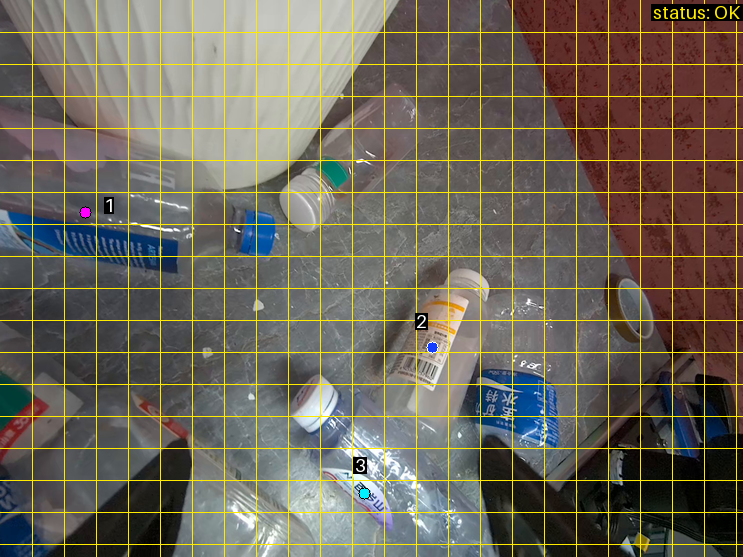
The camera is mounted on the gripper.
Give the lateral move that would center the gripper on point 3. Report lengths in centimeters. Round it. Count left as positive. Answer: -2
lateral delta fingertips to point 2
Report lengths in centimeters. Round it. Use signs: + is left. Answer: -8
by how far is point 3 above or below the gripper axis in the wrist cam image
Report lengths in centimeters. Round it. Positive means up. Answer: -11
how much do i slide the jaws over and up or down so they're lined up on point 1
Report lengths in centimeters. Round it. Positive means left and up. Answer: [13, 4]
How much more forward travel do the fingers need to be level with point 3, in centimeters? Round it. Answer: 6
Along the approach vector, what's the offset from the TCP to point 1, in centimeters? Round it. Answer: 10
